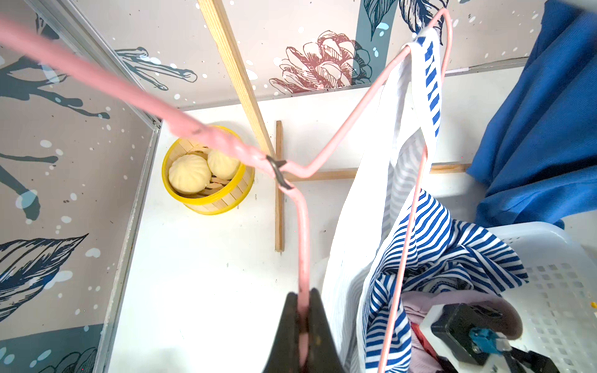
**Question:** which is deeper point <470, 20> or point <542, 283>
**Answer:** That's point <470, 20>.

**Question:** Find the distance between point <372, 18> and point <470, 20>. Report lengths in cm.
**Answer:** I'd say 24.4 centimeters.

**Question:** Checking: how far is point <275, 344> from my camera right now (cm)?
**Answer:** Looks like 6.5 centimeters.

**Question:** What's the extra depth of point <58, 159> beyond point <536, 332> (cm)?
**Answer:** Depth difference is 6.8 centimeters.

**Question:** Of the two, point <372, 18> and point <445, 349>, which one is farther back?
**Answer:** My answer is point <372, 18>.

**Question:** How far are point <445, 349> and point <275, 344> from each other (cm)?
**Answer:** Around 19.9 centimeters, point to point.

